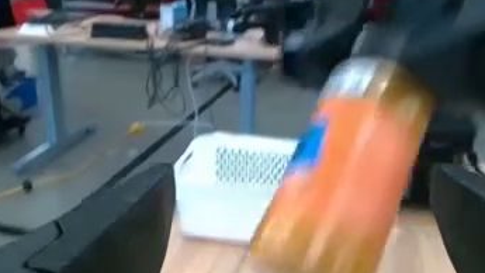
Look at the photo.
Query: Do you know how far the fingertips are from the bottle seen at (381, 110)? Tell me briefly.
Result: Measured at the fingertips, my distance to the bottle seen at (381, 110) is 6.3 centimeters.
